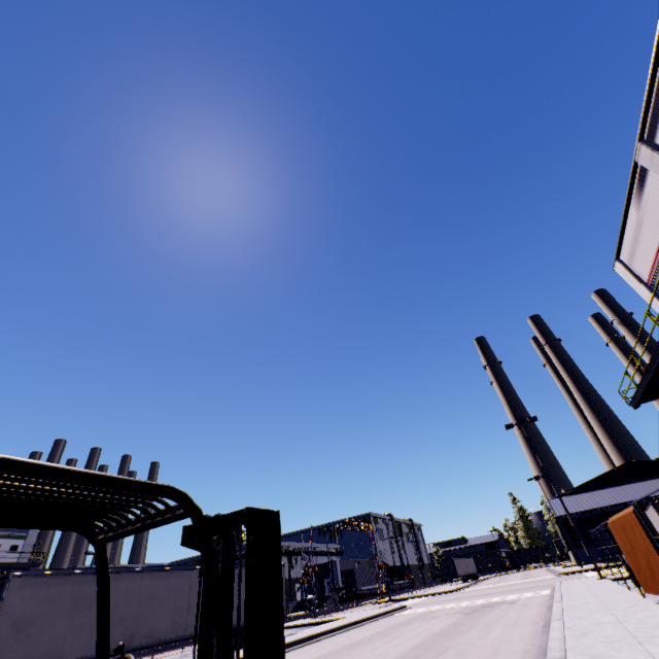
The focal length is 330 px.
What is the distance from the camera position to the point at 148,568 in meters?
15.1

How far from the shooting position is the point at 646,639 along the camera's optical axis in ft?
20.1

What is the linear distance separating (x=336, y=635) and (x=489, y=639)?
10.9 meters

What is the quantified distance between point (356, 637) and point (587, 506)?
142 ft

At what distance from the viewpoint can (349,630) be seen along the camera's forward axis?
1853 cm

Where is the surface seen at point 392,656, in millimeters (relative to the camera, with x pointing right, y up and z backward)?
(1922, -9922, -10000)

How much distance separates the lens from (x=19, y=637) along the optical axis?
36.1 ft

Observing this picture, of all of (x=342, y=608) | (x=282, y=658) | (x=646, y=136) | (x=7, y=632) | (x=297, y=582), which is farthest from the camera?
(x=297, y=582)

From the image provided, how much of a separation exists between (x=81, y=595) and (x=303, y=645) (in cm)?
981

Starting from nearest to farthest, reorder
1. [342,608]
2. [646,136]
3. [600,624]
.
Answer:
[600,624]
[646,136]
[342,608]

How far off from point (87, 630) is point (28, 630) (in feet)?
6.59

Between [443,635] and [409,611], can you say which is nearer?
[443,635]

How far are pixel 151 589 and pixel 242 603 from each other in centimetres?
586

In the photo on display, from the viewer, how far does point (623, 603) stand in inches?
403

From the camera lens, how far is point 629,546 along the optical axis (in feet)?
31.3

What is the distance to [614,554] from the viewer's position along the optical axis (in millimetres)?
43094

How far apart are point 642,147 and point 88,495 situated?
839 inches

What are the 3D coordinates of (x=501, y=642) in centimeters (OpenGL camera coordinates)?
(493, -894, -942)

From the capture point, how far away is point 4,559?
33.1 metres

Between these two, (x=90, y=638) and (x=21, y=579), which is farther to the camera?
(x=90, y=638)

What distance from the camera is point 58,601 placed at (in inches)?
478

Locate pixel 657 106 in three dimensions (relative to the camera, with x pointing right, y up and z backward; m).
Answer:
(12.91, 8.77, -12.97)

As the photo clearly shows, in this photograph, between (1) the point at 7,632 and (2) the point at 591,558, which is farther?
(2) the point at 591,558
